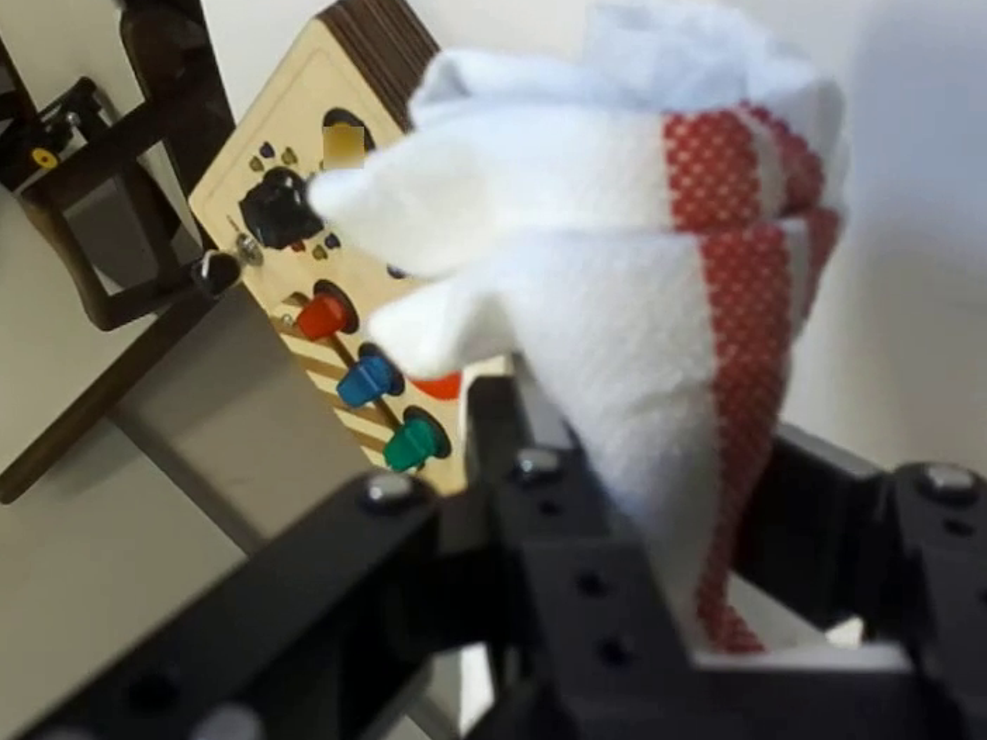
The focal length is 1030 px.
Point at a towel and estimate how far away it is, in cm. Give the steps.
Position in the image: (602, 199)
Endpoints: (552, 397), (839, 90)
Apparent size = sqrt((839 - 552)**2 + (397 - 90)**2) = 420 px
Actual size ~ 5.7 cm
Depth = focal length * actual size / apparent size = 1030 * 5.7 / 420 = 14.0 cm
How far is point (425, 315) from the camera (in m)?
0.14
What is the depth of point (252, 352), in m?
1.67
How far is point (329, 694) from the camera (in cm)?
10.4
